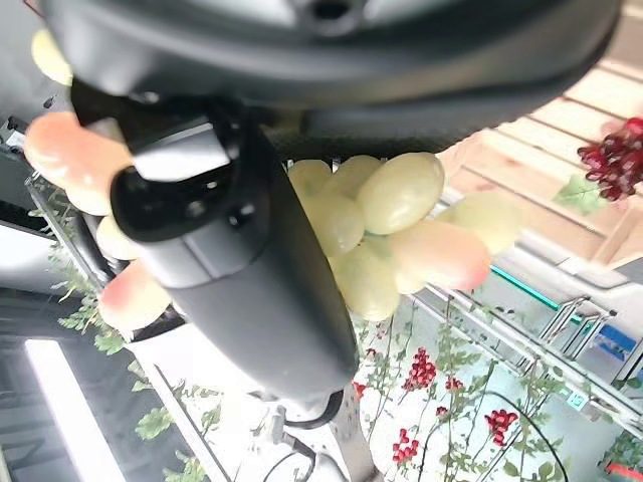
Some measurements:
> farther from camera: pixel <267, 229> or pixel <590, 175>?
pixel <590, 175>
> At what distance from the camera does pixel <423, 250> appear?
103 millimeters
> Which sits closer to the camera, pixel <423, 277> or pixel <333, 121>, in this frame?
pixel <333, 121>
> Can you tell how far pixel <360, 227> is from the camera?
102 millimeters
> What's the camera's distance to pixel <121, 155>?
85 millimeters
